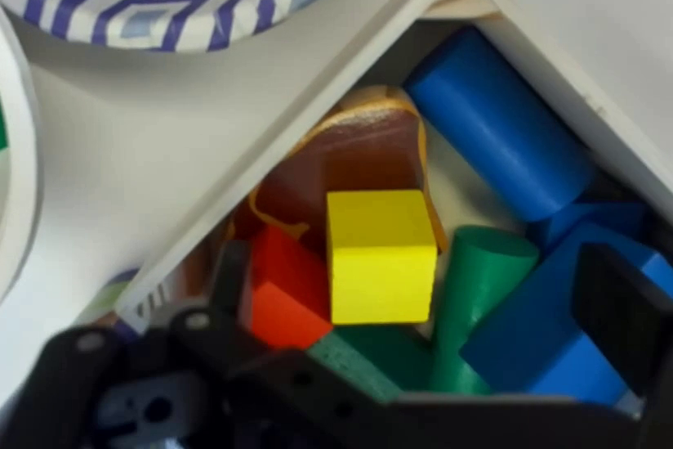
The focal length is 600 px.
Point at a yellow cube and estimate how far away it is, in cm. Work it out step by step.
Location: (383, 260)
Opposite edges: (380, 190), (384, 323)
Apparent span = √((384 - 380)² + (323 - 190)²) = 133 px
Real span ≈ 4.1 cm
Depth = focal length · real span / apparent span = 600 · 4.1 / 133 = 18.5 cm
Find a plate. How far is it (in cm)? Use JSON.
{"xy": [138, 15], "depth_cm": 17.2}
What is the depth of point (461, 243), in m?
0.200
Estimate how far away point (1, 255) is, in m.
0.165
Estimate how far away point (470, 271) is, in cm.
19.7
